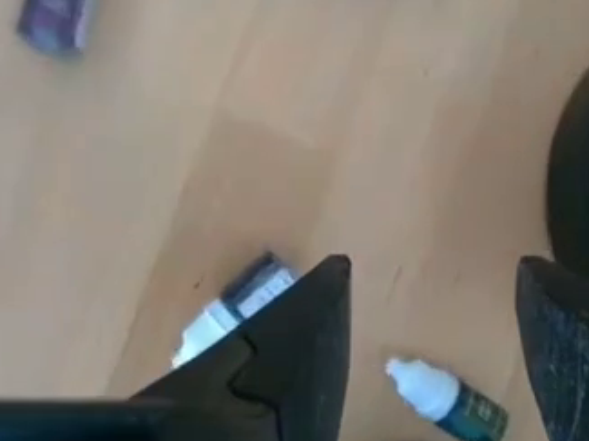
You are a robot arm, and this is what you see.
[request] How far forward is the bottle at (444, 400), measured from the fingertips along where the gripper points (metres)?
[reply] 0.077
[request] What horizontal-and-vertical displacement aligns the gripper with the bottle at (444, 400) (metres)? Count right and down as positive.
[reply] 0.015, 0.086
